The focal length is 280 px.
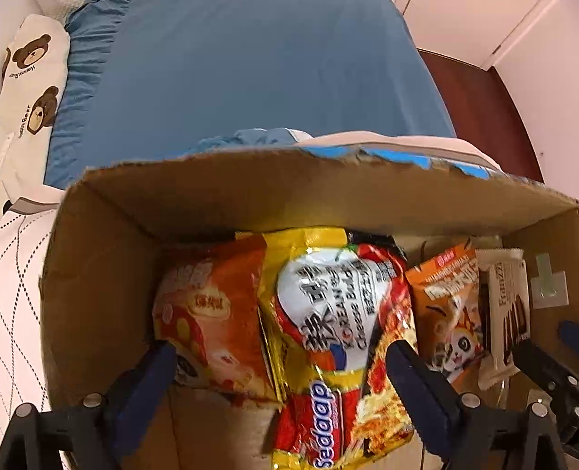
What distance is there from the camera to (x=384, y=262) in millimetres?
169

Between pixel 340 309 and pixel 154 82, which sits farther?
pixel 154 82

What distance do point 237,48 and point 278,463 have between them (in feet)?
2.865

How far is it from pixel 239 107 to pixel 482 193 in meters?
0.619

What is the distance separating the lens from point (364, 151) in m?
0.092

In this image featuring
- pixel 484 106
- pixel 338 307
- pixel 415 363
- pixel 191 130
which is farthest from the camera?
pixel 484 106

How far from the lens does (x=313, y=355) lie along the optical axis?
0.138 m

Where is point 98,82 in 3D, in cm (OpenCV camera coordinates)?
(-57.6, -49.3, 61.3)

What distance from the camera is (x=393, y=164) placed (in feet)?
0.318

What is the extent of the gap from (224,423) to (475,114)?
1.779 meters

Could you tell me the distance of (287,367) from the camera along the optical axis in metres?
0.148

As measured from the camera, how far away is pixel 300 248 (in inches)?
6.50

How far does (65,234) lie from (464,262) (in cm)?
23.4

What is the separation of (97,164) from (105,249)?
65.5 centimetres

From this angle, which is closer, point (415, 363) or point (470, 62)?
point (415, 363)

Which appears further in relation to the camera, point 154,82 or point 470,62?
point 470,62

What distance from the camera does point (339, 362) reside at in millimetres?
140

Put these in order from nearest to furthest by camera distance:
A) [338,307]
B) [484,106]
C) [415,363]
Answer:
1. [415,363]
2. [338,307]
3. [484,106]

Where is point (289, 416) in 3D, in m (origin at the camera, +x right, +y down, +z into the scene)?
(0.001, 0.112, 0.147)

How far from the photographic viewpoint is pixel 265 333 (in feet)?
0.508

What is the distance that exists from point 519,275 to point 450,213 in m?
0.120

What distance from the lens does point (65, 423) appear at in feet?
0.142

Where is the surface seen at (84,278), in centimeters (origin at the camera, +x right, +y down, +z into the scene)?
(-8.3, 1.5, 8.9)
